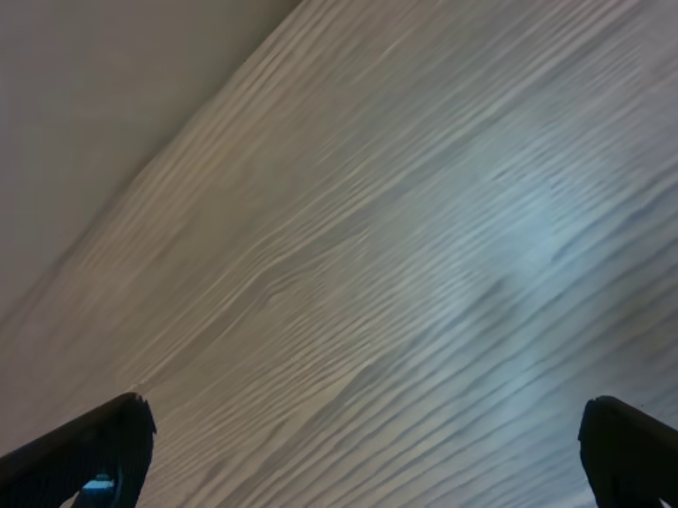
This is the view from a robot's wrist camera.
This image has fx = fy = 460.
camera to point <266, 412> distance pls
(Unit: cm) 35.2 centimetres
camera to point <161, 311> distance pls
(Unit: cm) 40.7 centimetres
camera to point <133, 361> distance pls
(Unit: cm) 42.2 centimetres
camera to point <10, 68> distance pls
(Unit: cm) 28.5 centimetres
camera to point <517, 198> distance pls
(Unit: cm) 27.0 centimetres
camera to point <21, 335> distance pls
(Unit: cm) 50.4 centimetres
